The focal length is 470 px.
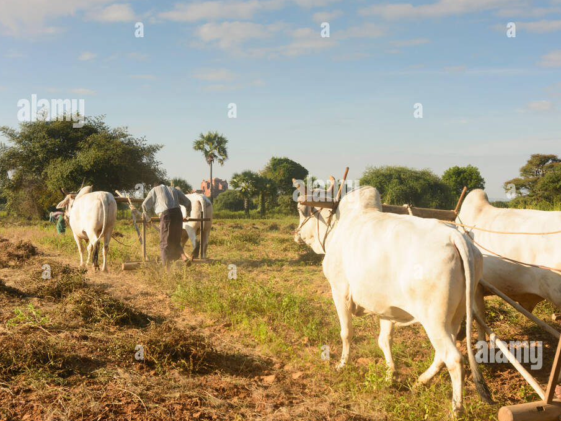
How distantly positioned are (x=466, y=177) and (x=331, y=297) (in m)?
38.1

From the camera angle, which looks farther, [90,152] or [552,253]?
[90,152]

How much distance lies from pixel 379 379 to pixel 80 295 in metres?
4.92

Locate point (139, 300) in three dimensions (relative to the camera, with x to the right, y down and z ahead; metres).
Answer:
(-2.52, 1.63, 8.70)

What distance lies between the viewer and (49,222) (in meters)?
29.3

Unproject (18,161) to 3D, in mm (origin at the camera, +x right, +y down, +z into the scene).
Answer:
(-16946, -3173, 32420)

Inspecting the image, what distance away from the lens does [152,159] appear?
1350 inches

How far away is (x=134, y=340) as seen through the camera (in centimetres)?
562

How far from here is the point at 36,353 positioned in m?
5.03

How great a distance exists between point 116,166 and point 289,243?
19.0 m

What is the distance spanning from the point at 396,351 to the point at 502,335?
1.61 m

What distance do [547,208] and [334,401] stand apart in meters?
19.6

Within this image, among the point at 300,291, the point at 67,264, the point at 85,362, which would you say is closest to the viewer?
the point at 85,362

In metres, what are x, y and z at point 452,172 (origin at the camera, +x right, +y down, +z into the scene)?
(16.34, -3.64, 42.87)

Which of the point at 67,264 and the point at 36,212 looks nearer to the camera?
the point at 67,264

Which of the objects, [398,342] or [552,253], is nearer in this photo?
[552,253]

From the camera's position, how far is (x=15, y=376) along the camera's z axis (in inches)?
187

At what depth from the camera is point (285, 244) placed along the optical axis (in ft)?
52.3

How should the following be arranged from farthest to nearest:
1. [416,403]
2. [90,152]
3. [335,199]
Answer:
[90,152], [335,199], [416,403]

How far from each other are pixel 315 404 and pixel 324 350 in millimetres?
1242

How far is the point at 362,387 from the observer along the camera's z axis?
14.9 feet

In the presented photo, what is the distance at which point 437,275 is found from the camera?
3764 millimetres

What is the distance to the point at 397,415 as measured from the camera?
12.9 feet
